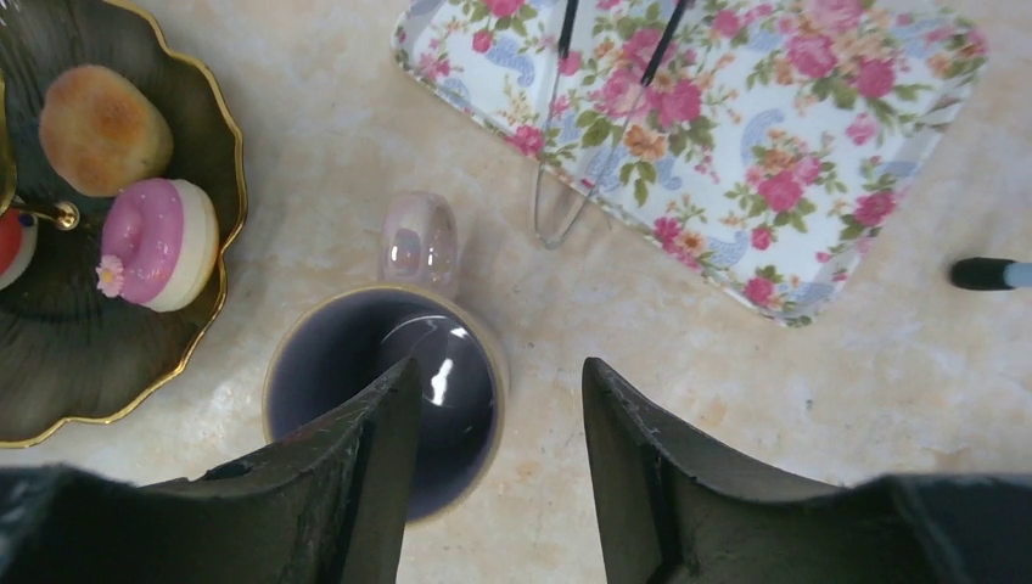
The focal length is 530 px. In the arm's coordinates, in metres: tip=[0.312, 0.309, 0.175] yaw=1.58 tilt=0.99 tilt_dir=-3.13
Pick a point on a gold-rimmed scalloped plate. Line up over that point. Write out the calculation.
Gold-rimmed scalloped plate: at (91, 349)
Where the gripper would land: (509, 364)
Offset right in the picture: about -0.235 m
Offset up in the picture: about 0.008 m
Picture right, in the arm's axes = (cos(yaw), sin(yaw)) = (cos(1.58), sin(1.58)) = (-0.009, 1.000)
Picture up, in the arm's axes = (-sin(yaw), cos(yaw)) = (-1.000, -0.009)
Move = offset right * picture right + offset up * picture up = -0.235 * (-0.009, 1.000) + 0.008 * (-1.000, -0.009) = (-0.006, -0.235) m
Goal = tip + move = (0.312, 0.309) + (-0.006, -0.235) = (0.306, 0.074) m
Length of the move = sqrt((-0.006)^2 + (-0.235)^2) = 0.235 m
Lined up already (within 0.02 m)? 0.235 >= 0.02, so no
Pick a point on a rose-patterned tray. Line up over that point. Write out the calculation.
Rose-patterned tray: at (807, 94)
Where the gripper would land: (509, 364)
Offset right in the picture: about 0.179 m
Offset up in the picture: about 0.161 m
Picture right, in the arm's axes = (cos(yaw), sin(yaw)) = (cos(1.58), sin(1.58)) = (-0.009, 1.000)
Picture up, in the arm's axes = (-sin(yaw), cos(yaw)) = (-1.000, -0.009)
Move = offset right * picture right + offset up * picture up = 0.179 * (-0.009, 1.000) + 0.161 * (-1.000, -0.009) = (-0.163, 0.178) m
Goal = tip + move = (0.312, 0.309) + (-0.163, 0.178) = (0.149, 0.487) m
Length of the move = sqrt((-0.163)^2 + 0.178^2) = 0.241 m
Lined up already (within 0.02 m)? 0.241 >= 0.02, so no
